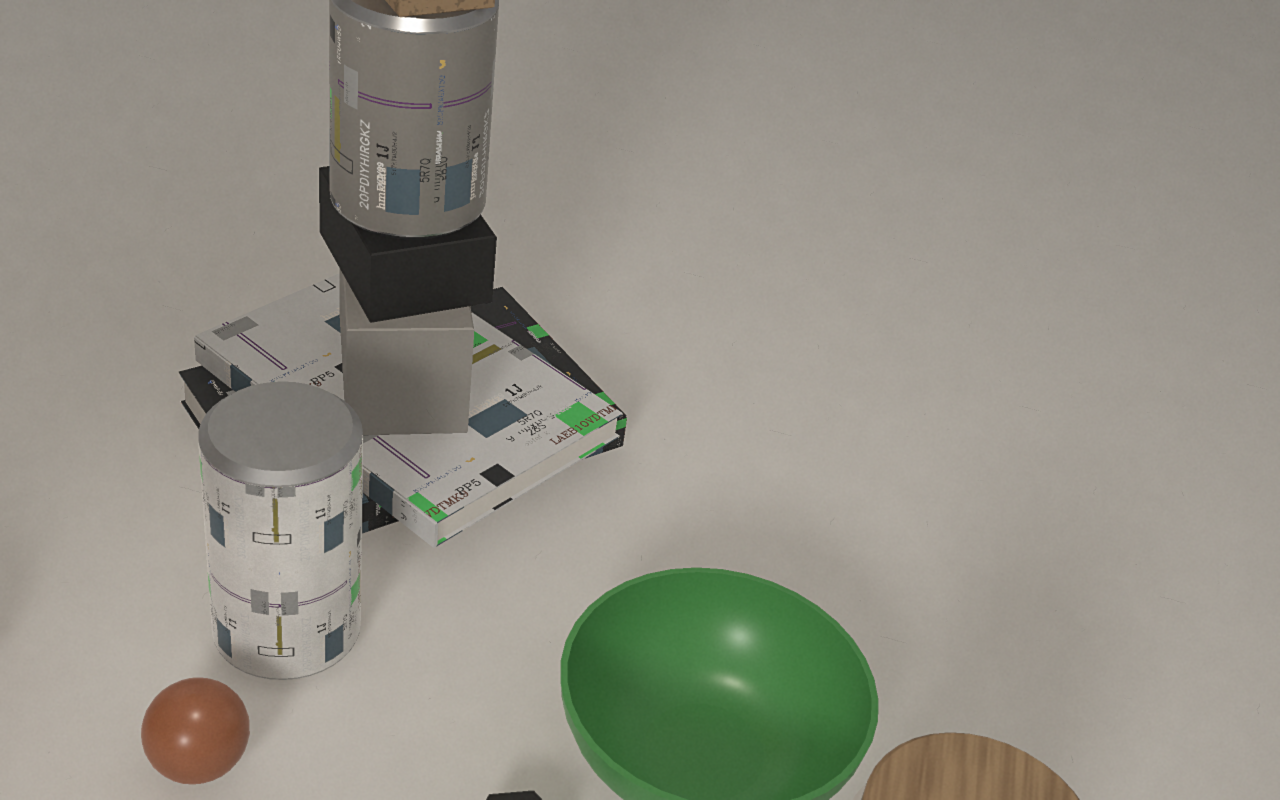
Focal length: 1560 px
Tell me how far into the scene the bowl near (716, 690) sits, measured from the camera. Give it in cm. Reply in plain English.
It's about 71.0cm away.
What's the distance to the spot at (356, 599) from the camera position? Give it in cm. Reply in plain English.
Looks like 69.1cm.
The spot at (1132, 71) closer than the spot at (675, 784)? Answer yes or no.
no
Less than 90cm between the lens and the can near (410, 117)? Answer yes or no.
yes
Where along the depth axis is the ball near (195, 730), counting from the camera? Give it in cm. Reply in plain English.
Roughly 61.7cm.
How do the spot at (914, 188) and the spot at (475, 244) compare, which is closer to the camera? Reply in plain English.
The spot at (475, 244), by the look of it.
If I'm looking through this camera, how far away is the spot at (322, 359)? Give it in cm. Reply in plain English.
I'd say 81.5cm.
